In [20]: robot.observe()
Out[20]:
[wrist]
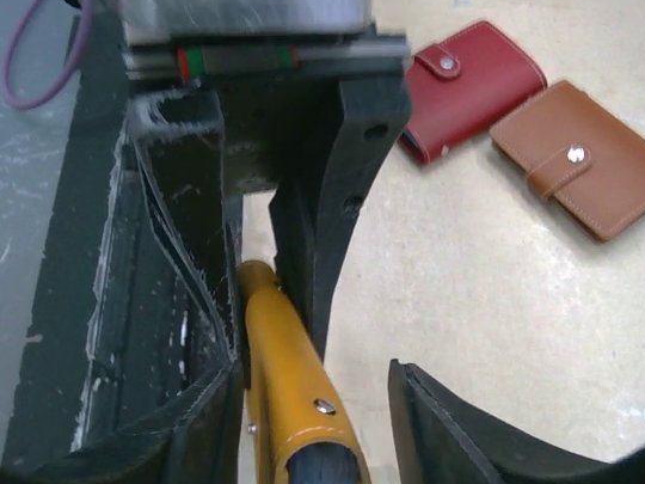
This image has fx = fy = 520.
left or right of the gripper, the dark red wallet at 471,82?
right

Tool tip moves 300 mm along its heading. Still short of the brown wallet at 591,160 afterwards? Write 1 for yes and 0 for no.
0

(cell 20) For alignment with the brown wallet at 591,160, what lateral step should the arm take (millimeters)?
173 mm to the right

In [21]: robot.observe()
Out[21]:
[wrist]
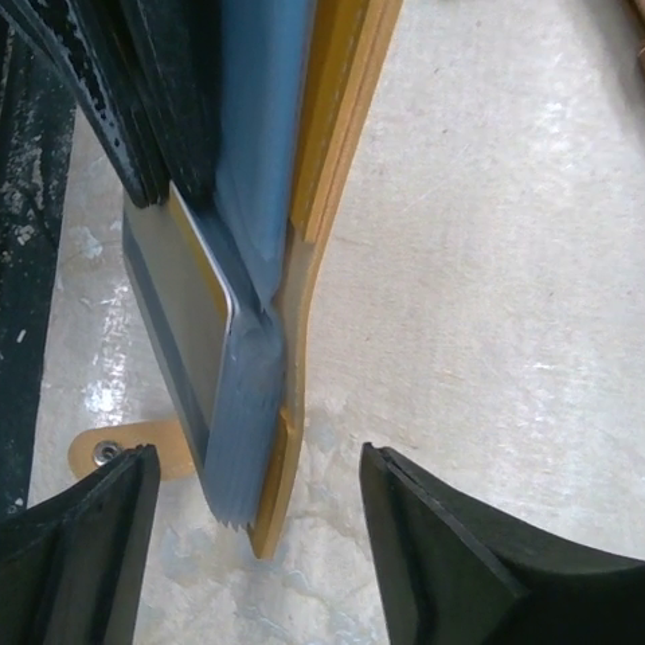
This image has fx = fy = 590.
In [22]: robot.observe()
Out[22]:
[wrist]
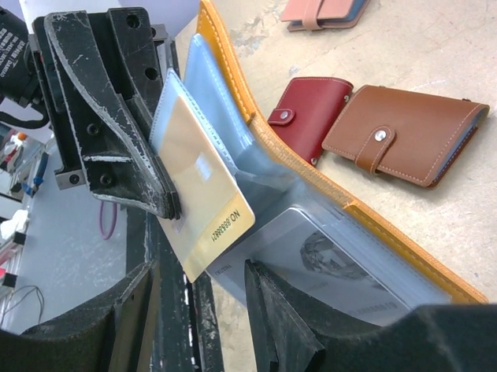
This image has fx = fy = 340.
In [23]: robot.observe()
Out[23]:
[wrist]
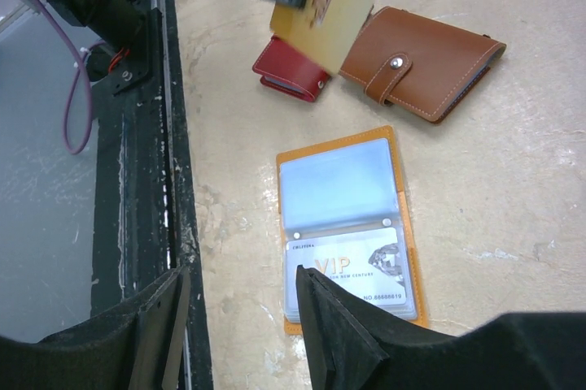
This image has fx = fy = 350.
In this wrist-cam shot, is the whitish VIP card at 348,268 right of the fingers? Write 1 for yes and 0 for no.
1

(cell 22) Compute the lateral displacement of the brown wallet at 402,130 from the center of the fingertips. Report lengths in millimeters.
166 mm to the right

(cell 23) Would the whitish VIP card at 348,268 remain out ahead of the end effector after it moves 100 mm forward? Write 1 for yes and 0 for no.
0

